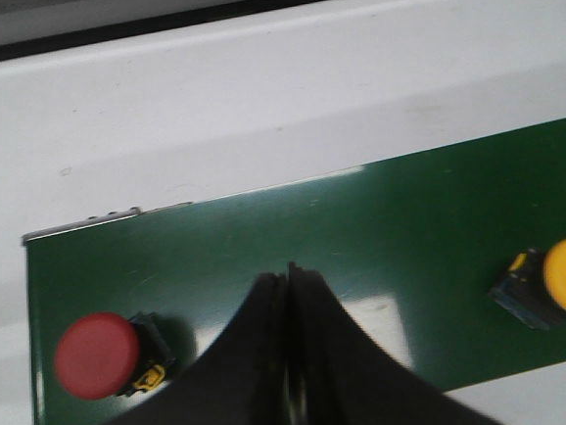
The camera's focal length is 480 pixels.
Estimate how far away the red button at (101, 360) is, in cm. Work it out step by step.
True size ≈ 3.7 cm
Endpoints: (69, 328), (124, 383)
Apparent size = sqrt((124 - 69)^2 + (383 - 328)^2) = 78 px
Distance = focal length * true size / apparent size = 480 * 3.7 / 78 = 22.8 cm
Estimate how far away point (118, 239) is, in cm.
31.0
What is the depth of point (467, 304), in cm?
29.0
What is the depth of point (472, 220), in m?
0.305
